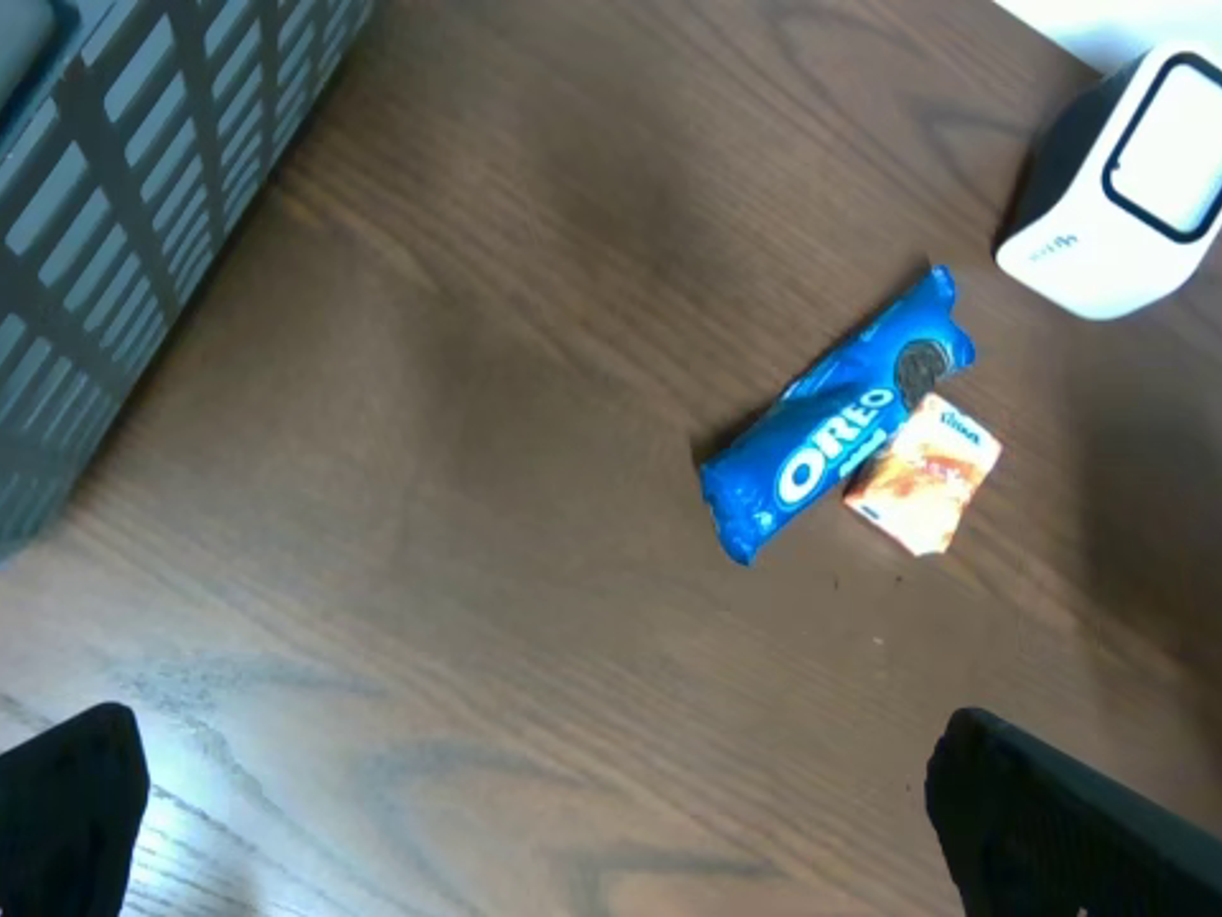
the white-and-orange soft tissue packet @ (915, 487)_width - 2.0 inches.
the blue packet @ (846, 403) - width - 2.1 inches.
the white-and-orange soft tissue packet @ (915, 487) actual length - 3.0 inches.
